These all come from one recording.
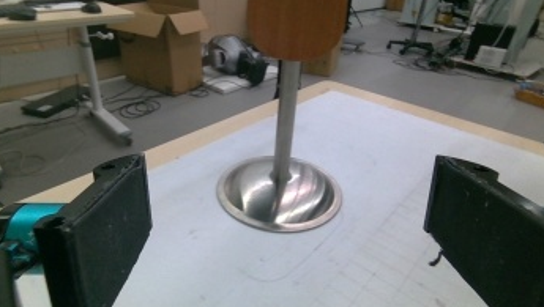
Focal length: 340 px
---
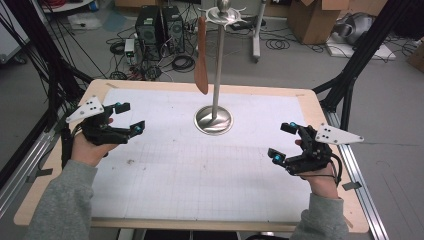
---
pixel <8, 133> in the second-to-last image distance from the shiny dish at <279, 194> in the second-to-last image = 2.0 m
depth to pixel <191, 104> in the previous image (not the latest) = 2.2 m
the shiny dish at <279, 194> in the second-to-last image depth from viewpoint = 0.4 m
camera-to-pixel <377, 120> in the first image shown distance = 0.6 m
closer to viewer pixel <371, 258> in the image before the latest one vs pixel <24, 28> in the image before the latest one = pixel <371, 258> in the image before the latest one
